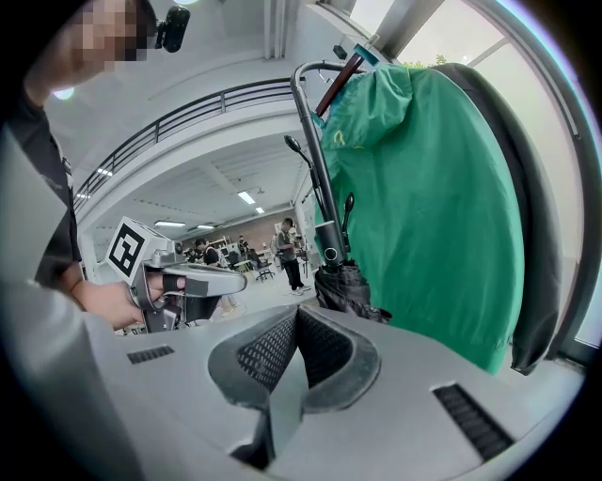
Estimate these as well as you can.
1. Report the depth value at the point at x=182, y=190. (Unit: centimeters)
It's roughly 240.2 centimeters from the lens.
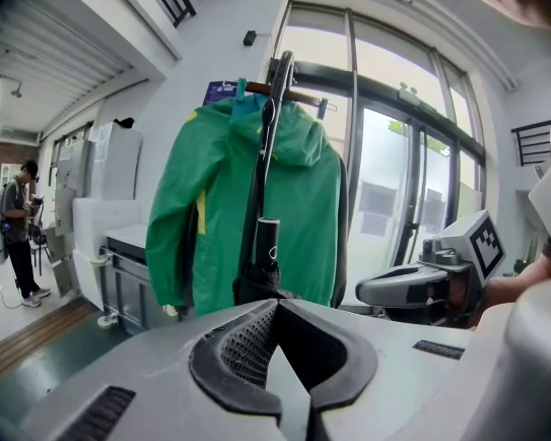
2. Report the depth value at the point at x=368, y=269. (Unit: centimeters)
It's roughly 152.0 centimeters from the lens.
